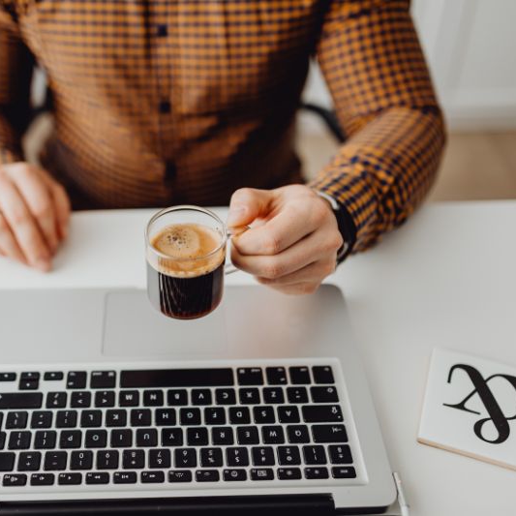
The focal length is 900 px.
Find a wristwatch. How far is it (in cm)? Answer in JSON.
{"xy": [342, 226], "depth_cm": 76.9}
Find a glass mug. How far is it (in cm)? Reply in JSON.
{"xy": [186, 261], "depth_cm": 66.0}
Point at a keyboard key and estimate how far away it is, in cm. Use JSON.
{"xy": [16, 400], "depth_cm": 69.0}
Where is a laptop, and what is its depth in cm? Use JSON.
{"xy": [164, 409], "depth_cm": 68.3}
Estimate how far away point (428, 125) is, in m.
0.874
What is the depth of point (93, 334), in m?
0.747
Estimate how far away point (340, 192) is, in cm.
79.3
